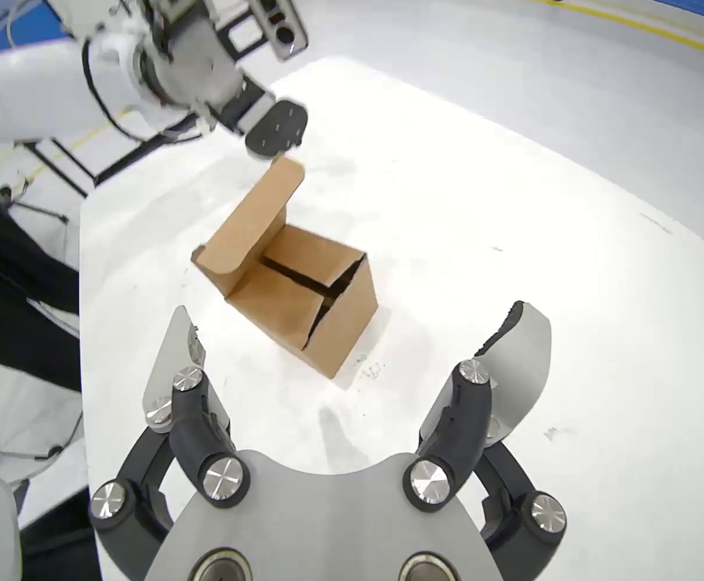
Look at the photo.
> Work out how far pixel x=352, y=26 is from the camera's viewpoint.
2420 millimetres
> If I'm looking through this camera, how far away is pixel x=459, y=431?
65 millimetres
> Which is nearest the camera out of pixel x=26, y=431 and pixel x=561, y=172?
pixel x=561, y=172
